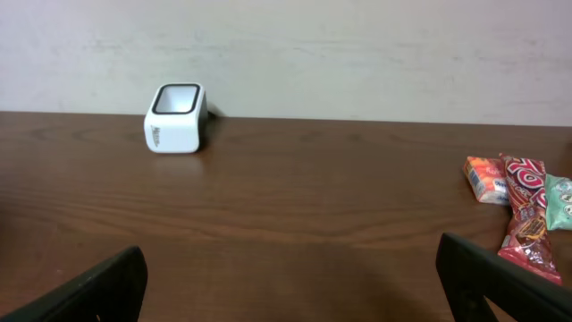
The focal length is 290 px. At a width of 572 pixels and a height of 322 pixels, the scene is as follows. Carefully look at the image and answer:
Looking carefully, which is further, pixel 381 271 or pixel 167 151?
pixel 167 151

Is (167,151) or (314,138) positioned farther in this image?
(314,138)

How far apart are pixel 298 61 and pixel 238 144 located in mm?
196

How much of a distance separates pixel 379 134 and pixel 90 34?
58.3cm

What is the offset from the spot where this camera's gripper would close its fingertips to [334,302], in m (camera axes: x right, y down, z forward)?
(0.047, 0.095, 0.168)

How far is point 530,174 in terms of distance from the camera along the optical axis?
1.131ft

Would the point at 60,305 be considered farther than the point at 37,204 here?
No

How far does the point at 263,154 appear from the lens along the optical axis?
1.614 ft

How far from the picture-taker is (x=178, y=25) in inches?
20.87

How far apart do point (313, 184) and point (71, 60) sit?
547 mm

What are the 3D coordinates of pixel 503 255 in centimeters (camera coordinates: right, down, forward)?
(22.6, 9.8, 29.4)

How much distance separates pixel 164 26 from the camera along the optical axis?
532mm

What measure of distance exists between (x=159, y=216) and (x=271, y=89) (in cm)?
33.3

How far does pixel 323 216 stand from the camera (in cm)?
36.1

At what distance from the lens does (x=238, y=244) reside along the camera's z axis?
323 mm

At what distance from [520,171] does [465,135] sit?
0.216m

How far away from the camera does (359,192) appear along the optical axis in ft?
1.319

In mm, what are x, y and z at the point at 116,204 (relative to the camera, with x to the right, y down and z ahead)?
(-220, 59, 379)

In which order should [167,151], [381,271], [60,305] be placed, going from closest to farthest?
1. [60,305]
2. [381,271]
3. [167,151]

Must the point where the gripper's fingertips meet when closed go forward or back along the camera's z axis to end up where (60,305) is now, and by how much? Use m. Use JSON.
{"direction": "back", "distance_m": 0.031}

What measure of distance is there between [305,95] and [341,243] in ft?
1.130

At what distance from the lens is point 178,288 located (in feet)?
0.906

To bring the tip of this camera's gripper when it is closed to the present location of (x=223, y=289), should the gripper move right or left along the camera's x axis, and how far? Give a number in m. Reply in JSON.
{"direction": "left", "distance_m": 0.057}

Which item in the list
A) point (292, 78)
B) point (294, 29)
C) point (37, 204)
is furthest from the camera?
point (292, 78)

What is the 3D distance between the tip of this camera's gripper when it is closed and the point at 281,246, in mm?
234

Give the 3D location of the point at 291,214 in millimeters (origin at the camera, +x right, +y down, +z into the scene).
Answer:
(11, 68, 365)

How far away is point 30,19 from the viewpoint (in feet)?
1.774
